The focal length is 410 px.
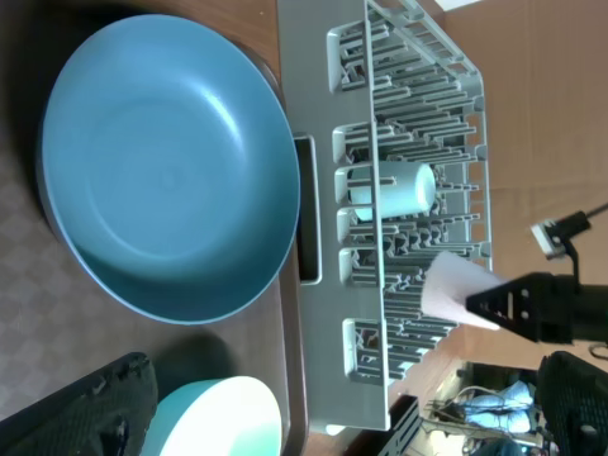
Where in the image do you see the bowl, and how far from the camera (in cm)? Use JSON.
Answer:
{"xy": [222, 418], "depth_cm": 30.9}

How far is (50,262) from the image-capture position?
25.5 cm

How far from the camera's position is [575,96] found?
0.767 m

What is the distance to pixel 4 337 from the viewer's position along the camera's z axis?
236 millimetres

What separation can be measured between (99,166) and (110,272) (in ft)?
0.226

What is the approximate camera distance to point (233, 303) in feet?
1.017

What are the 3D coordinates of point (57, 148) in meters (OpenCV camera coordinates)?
(-0.138, -0.045, 0.245)

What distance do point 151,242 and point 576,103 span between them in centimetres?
83.9

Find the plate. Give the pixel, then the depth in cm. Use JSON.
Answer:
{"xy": [165, 177], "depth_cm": 31.6}

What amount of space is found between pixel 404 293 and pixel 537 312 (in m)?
0.258

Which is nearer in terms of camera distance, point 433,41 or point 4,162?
point 4,162

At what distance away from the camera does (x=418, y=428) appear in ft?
2.207

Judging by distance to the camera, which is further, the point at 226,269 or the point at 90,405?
the point at 226,269

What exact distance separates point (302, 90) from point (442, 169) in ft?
1.301

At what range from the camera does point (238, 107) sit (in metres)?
0.345

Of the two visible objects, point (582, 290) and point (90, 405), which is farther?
point (582, 290)

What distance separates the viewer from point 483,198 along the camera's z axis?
766 mm

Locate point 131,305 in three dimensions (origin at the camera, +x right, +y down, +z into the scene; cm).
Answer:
(-9.6, 4.4, 24.0)

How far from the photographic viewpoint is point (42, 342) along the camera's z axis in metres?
0.250
